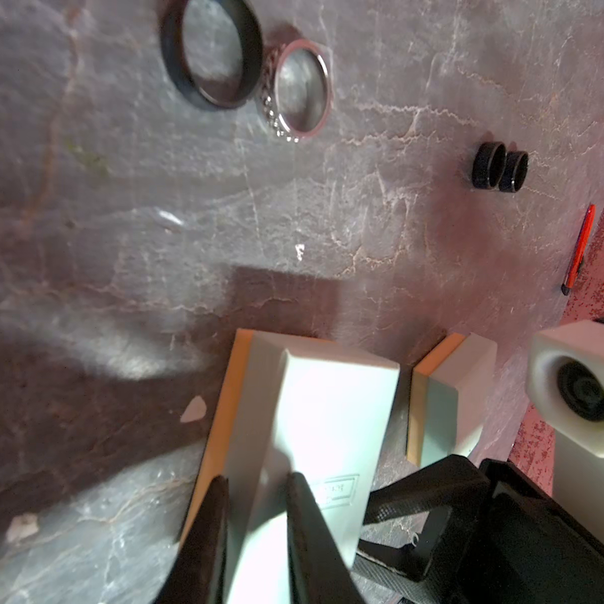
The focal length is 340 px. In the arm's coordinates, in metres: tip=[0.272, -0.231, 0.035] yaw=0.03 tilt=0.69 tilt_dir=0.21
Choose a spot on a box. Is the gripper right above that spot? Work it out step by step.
Box: pixel (311, 407)
Where the gripper would land: (258, 491)
Offset right in the picture: about 0.015 m
Offset up in the picture: about 0.023 m
Picture right, in the arm's axes = (cos(yaw), sin(yaw)) = (cos(0.03), sin(0.03)) = (1.000, 0.030)
Picture up, in the arm's axes = (-sin(yaw), cos(yaw)) = (-0.030, 1.000)
Move = offset right * picture right + offset up * picture up = 0.015 * (1.000, 0.030) + 0.023 * (-0.030, 1.000) = (0.014, 0.023) m
New position = tip + move = (0.272, -0.231) + (0.014, 0.023) = (0.286, -0.208) m
Length of the move = sqrt(0.014^2 + 0.023^2) = 0.027 m
Lined up (within 0.02 m)? 0.027 >= 0.02, so no
